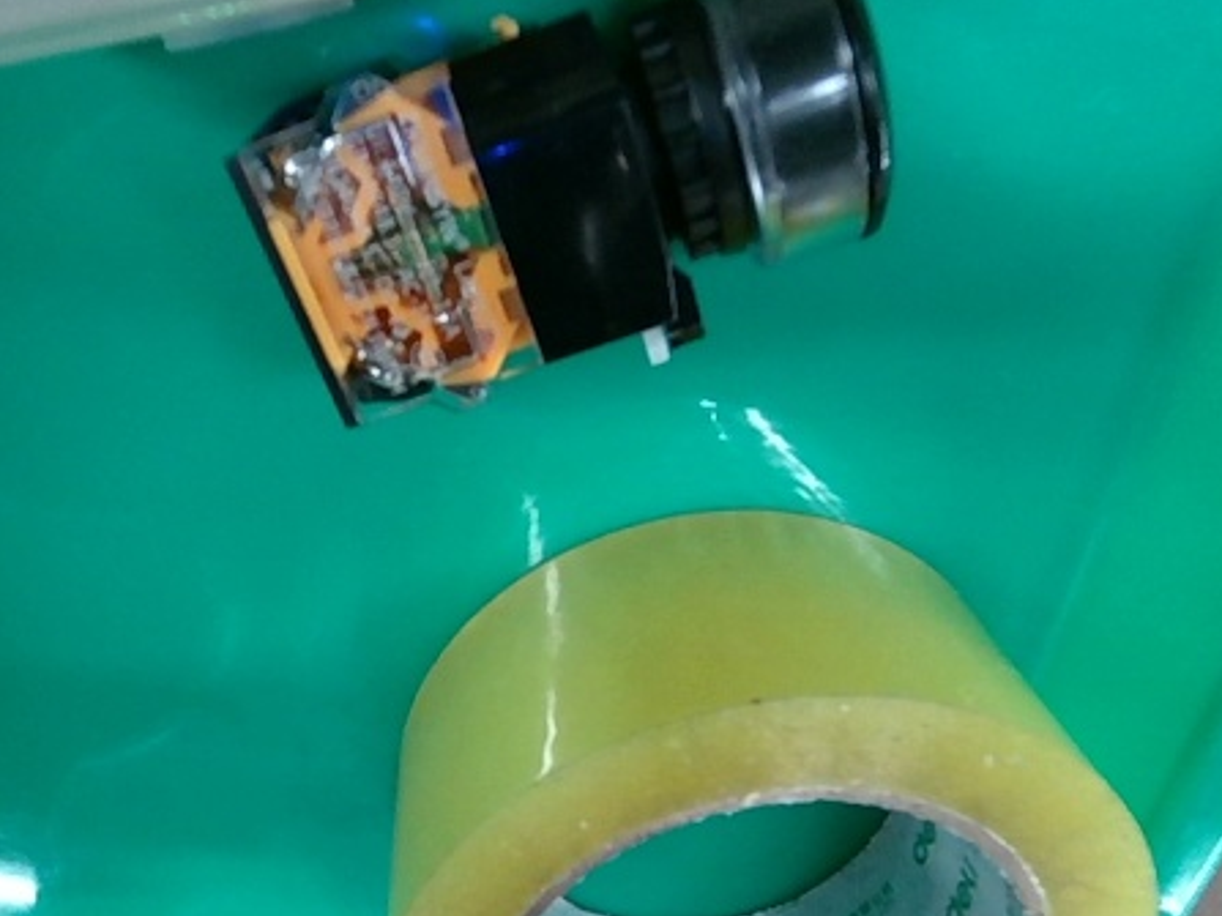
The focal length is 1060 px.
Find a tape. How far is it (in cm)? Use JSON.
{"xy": [695, 668], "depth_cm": 13.5}
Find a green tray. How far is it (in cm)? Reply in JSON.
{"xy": [39, 622], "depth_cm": 16.6}
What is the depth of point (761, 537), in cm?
15.8
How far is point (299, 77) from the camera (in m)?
0.13
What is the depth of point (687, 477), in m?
0.16
